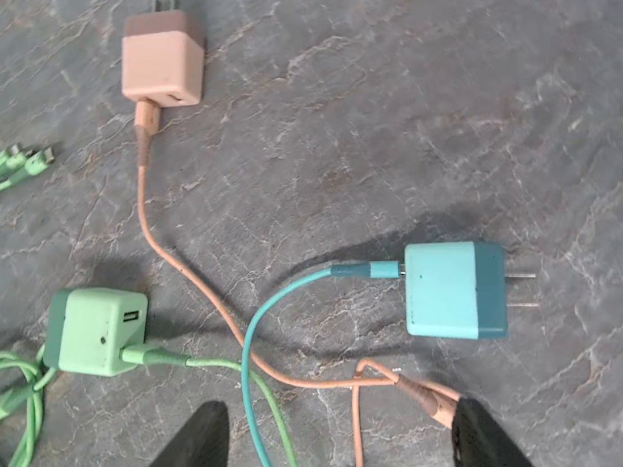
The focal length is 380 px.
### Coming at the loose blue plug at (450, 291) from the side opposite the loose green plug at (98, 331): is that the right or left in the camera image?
Right

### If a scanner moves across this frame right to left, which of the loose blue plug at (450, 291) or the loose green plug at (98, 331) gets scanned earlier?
The loose blue plug

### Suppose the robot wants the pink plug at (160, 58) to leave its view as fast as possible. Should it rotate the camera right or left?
Right

